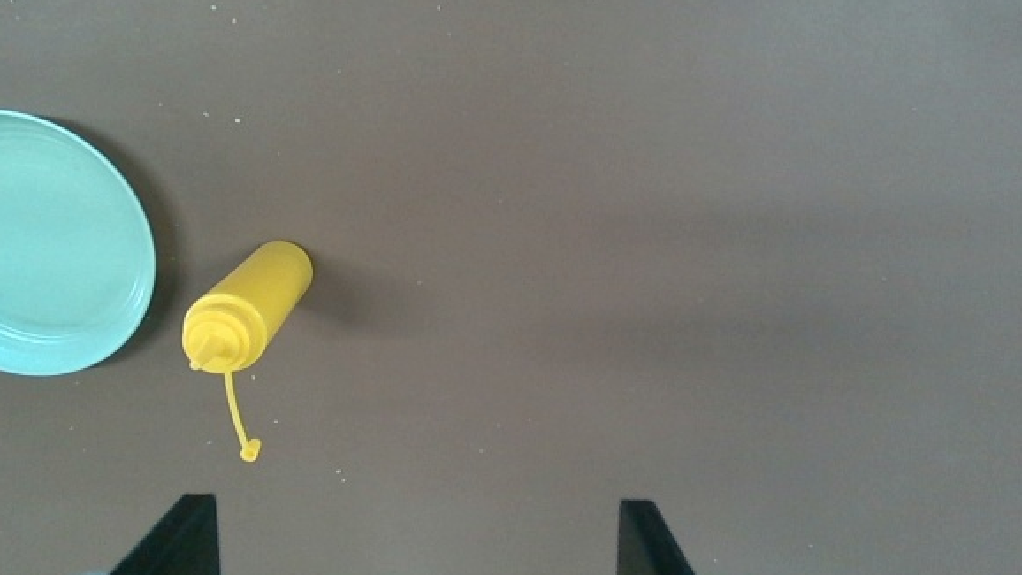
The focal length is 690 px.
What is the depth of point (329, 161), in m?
0.498
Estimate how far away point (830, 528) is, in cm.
59.4
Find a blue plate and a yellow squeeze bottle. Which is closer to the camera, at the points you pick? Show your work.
Blue plate: at (27, 245), depth ≈ 51.0 cm
Yellow squeeze bottle: at (236, 319), depth ≈ 38.1 cm
Depths: 38.1 < 51.0
Closer: yellow squeeze bottle
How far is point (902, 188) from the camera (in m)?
0.509
